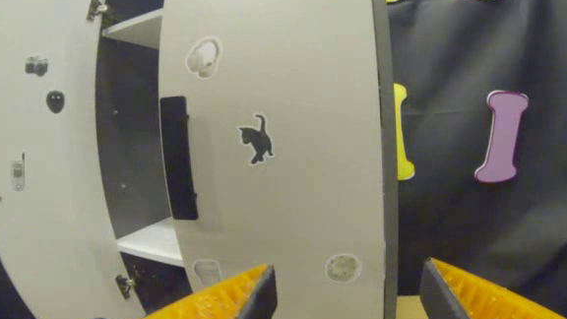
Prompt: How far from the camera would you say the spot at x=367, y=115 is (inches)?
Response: 12.6 in

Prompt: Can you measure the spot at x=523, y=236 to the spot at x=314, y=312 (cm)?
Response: 76.4 cm

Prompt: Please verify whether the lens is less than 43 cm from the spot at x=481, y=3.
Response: no

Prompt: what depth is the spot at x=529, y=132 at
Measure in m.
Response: 0.663 m

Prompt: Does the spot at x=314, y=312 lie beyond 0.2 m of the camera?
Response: yes

